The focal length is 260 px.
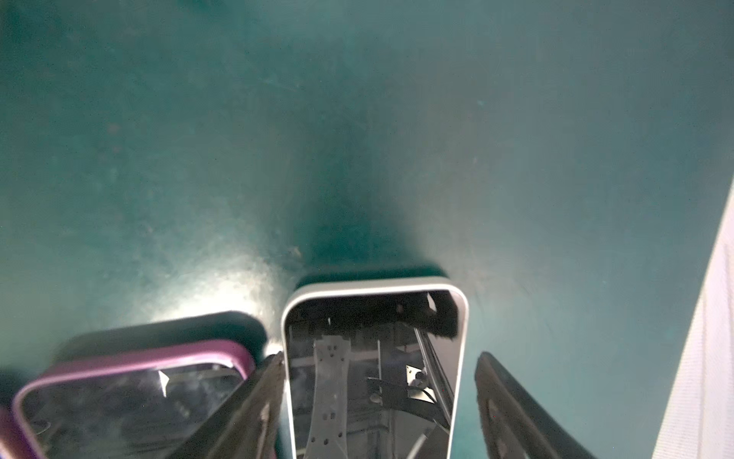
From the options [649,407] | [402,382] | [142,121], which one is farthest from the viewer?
[649,407]

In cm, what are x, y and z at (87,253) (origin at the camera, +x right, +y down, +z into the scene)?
(-9.6, 1.0, 8.4)

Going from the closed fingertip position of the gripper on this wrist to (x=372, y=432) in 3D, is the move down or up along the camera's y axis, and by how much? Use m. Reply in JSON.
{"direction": "down", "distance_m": 0.039}

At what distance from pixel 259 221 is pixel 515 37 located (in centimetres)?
11.0

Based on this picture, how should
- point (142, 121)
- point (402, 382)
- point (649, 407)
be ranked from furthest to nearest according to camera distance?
point (649, 407) > point (402, 382) > point (142, 121)

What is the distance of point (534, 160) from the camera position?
0.344ft

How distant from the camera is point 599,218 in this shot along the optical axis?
0.385 ft

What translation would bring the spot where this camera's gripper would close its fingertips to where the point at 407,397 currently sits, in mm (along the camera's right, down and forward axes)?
(13, 24, 23)

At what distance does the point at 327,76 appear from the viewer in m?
0.084

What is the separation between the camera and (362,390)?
11.2cm

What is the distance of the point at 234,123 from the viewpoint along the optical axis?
0.083 m

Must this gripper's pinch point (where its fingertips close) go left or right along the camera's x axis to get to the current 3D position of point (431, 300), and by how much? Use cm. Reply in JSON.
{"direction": "right", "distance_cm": 2.2}

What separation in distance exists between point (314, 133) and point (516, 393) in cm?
9.7

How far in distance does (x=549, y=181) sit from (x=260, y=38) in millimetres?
118

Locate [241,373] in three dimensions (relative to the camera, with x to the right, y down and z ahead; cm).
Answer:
(-5.1, 5.2, 9.4)

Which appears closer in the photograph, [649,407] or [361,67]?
[361,67]

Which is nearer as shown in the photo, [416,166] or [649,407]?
[416,166]

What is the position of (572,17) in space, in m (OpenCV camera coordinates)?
(0.070, -0.070, 0.094)

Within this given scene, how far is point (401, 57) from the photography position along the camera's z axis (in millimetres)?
87

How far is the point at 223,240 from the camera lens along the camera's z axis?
91 mm

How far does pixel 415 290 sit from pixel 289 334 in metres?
0.052

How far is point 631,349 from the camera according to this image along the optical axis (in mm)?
142

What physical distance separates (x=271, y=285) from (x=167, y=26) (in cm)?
8.1

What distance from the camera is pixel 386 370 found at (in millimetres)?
112

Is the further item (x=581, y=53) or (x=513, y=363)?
(x=513, y=363)

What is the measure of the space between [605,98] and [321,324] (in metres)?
0.142

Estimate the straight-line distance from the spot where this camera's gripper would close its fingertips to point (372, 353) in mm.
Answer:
15
